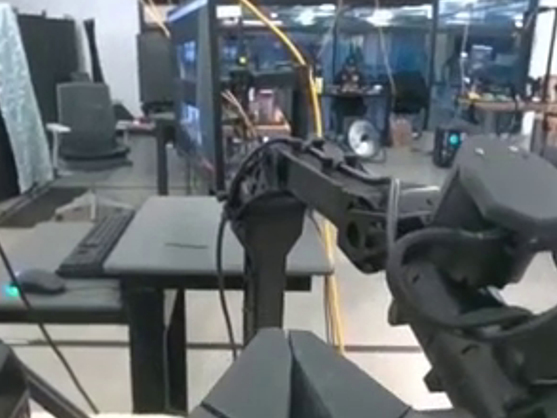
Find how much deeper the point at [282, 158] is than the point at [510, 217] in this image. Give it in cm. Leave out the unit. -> 26.1
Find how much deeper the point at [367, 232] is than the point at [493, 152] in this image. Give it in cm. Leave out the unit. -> 6.1
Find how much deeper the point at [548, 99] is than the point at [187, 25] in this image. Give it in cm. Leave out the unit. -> 496.7
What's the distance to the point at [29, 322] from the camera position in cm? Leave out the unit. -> 118.7
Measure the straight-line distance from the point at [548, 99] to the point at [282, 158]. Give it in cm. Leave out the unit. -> 641.0
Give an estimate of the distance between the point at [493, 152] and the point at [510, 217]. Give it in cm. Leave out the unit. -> 5.3
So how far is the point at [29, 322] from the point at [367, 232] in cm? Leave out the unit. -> 96.4
